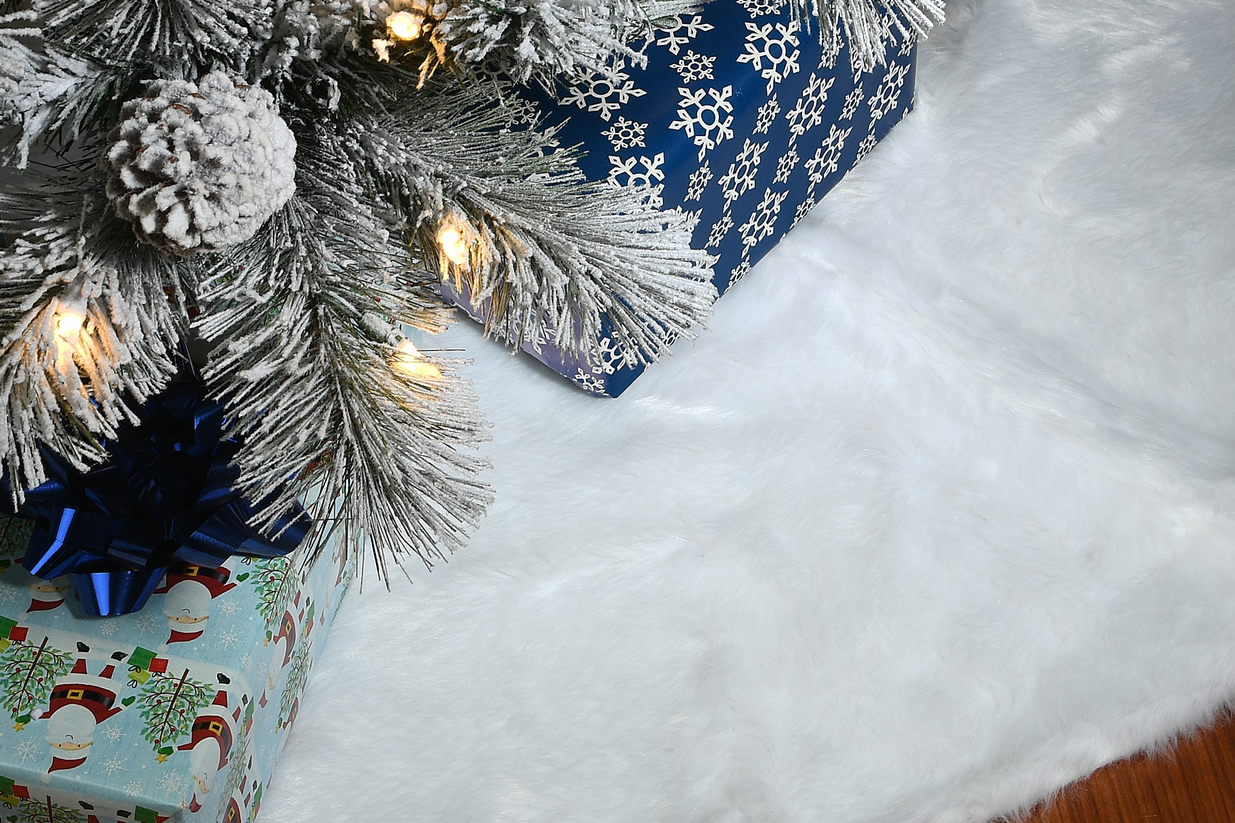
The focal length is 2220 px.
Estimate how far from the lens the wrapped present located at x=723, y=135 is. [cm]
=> I'd say 97.2 cm.
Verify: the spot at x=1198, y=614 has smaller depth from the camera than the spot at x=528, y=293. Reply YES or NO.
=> NO
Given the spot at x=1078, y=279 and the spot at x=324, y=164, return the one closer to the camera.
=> The spot at x=324, y=164 is closer to the camera.
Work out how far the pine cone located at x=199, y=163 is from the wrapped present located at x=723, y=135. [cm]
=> roughly 29.1 cm
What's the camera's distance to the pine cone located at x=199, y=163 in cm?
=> It's about 73.5 cm away.
